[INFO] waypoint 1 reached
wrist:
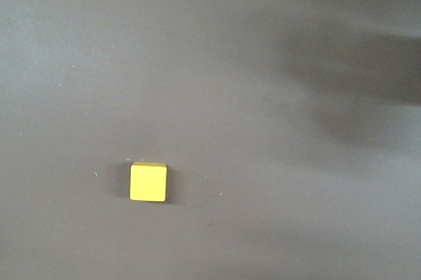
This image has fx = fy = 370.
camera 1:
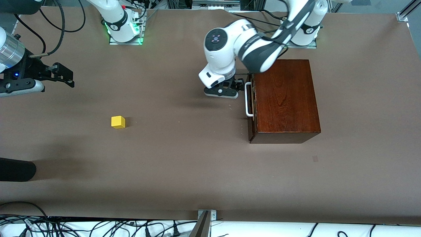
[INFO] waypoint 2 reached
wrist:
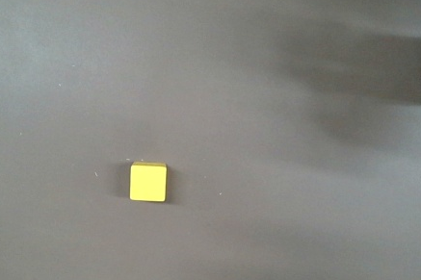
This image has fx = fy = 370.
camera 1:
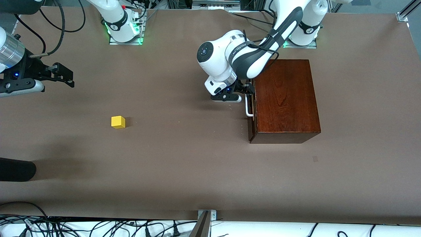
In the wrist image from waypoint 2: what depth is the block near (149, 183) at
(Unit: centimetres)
52.7 centimetres or so.
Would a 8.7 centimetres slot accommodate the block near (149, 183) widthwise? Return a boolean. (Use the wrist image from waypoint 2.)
True
